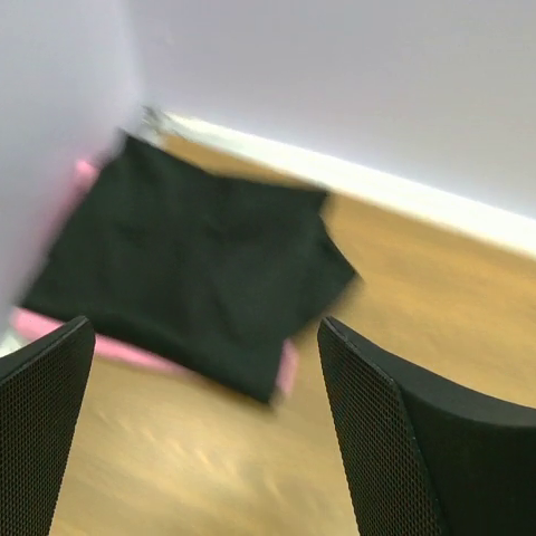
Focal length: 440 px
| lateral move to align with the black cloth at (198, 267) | 1.6 cm left. |
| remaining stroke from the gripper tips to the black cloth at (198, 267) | 19.3 cm. |
